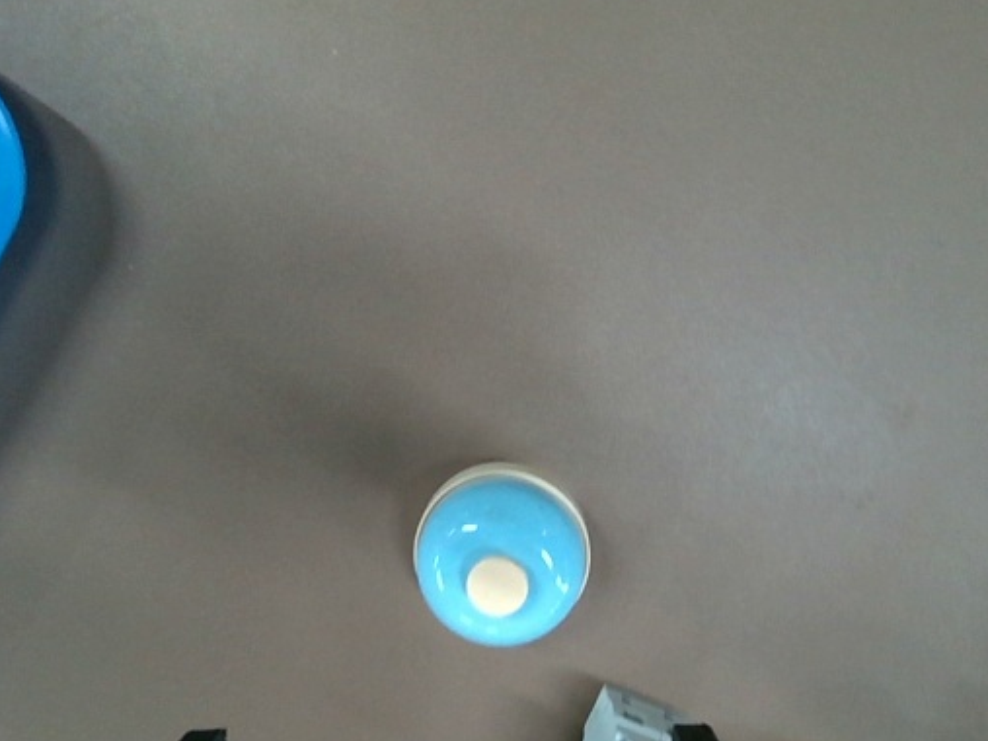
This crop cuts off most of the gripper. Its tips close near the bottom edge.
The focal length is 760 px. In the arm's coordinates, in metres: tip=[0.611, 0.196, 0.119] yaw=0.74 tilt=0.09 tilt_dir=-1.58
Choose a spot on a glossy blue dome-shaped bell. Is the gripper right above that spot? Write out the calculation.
Glossy blue dome-shaped bell: pixel (501, 550)
Spot straight below the gripper: (479, 605)
Gap right in the picture: about 0.007 m
Gap up in the picture: about 0.017 m
Picture right, in the arm's axes = (cos(yaw), sin(yaw)) = (cos(0.74), sin(0.74)) = (0.738, 0.674)
Picture up, in the arm's axes = (-sin(yaw), cos(yaw)) = (-0.674, 0.738)
Move = gap right * picture right + gap up * picture up = 0.007 * (0.738, 0.674) + 0.017 * (-0.674, 0.738) = (-0.006, 0.017) m
Target = tip + move = (0.611, 0.196) + (-0.006, 0.017) = (0.605, 0.213) m
Distance to move = sqrt((-0.006)^2 + 0.017^2) = 0.018 m
Lined up (within 0.02 m)? 0.018 < 0.02, so yes
